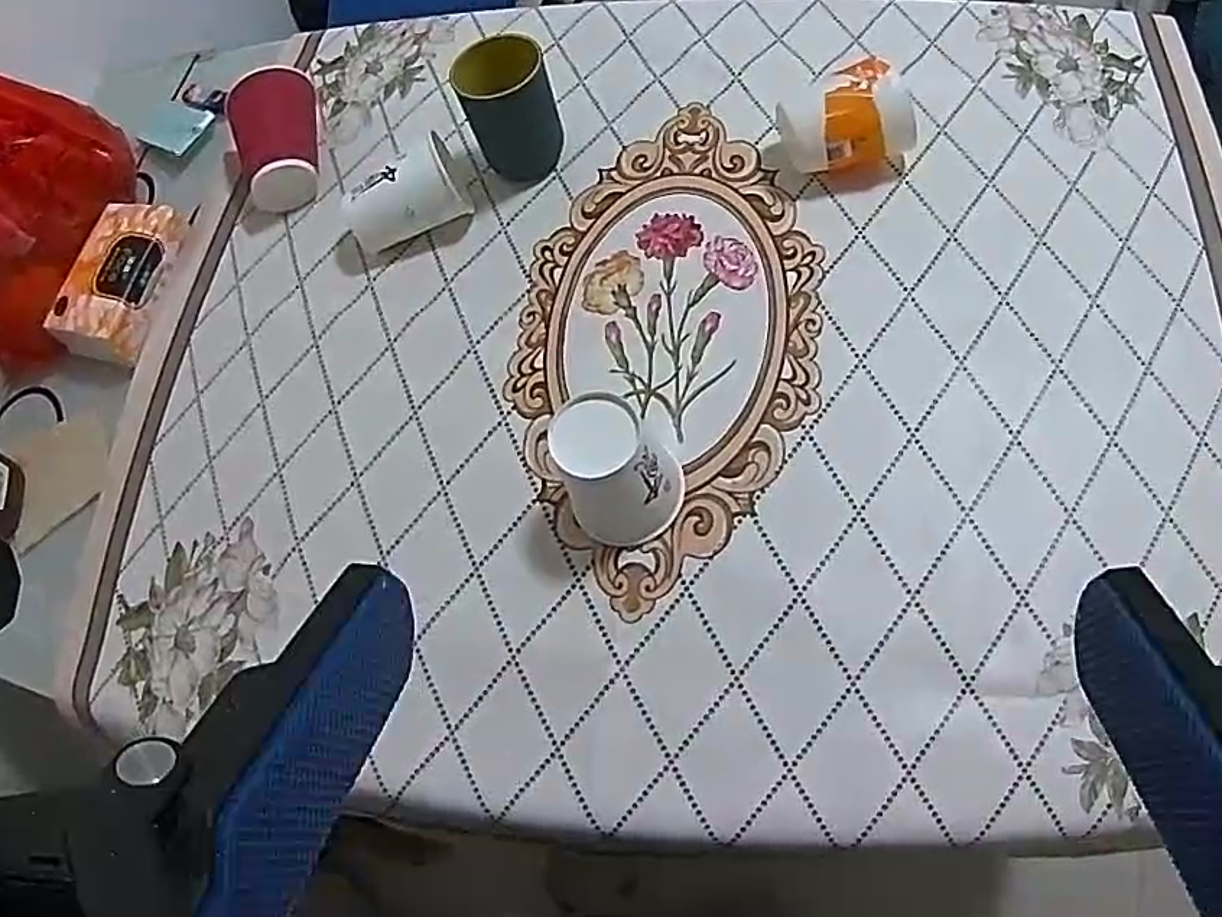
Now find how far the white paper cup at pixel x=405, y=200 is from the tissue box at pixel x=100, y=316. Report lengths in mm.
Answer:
298
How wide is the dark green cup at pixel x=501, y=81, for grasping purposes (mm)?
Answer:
67
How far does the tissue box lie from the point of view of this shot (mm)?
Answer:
611
